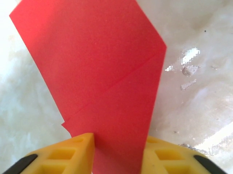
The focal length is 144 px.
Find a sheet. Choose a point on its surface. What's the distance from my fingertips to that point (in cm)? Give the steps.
Where the fingertips would meet: pixel (115, 140), depth: about 9.4 cm
Sheet: pixel (106, 72), depth: about 10.5 cm
Forward = object depth - fingertip depth = 10.5 - 9.4 = 1.1 cm
Right of the fingertips: about -0.7 cm
Down from the fingertips: about -4.6 cm
Straight-line distance = sqrt(forward^2 + right^2 + down^2) = sqrt(1.1^2 + (-0.7)^2 + (-4.6)^2) = 4.8 cm
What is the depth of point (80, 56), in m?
0.11
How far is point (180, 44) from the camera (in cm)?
9.8
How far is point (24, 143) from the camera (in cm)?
13.6
